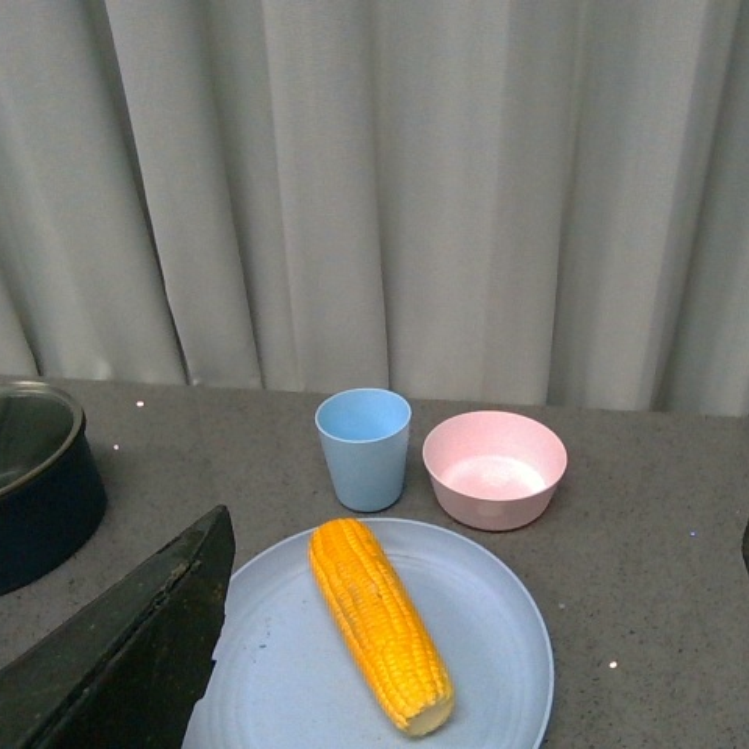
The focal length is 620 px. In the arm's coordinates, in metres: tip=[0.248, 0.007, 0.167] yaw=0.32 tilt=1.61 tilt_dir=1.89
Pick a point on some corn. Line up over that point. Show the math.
Corn: at (376, 620)
Where the gripper would land: below the picture
Offset right in the picture ~ -0.043 m
Offset up in the picture ~ 0.184 m
Picture right, in the arm's axes = (cos(yaw), sin(yaw)) = (cos(0.32), sin(0.32)) = (0.949, 0.315)
Picture up, in the arm's axes = (-sin(yaw), cos(yaw)) = (-0.315, 0.949)
Move = offset right * picture right + offset up * picture up = -0.043 * (0.949, 0.315) + 0.184 * (-0.315, 0.949) = (-0.099, 0.161) m
Target = tip + move = (0.248, 0.007) + (-0.099, 0.161) = (0.149, 0.168) m
Distance to move = sqrt((-0.099)**2 + 0.161**2) = 0.189 m
Lined up already (within 0.02 m)? 0.189 >= 0.02, so no
